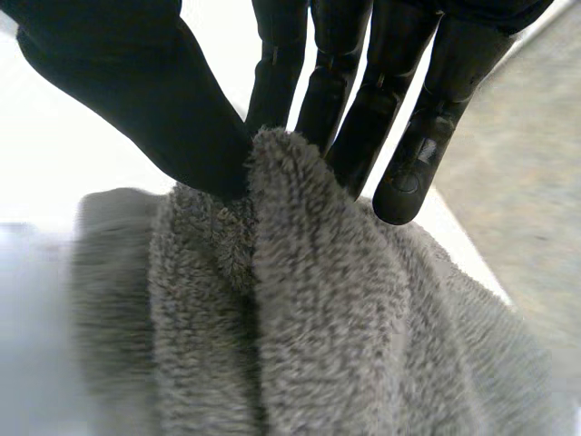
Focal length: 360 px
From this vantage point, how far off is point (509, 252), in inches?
Its depth is about 25.1 in.
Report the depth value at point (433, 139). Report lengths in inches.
It's 4.9 in away.
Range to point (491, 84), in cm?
Around 77.1 cm.
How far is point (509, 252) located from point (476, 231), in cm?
Roughly 7.5 cm in a straight line.
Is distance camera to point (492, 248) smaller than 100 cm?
yes
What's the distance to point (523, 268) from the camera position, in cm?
Roughly 61.2 cm from the viewpoint.
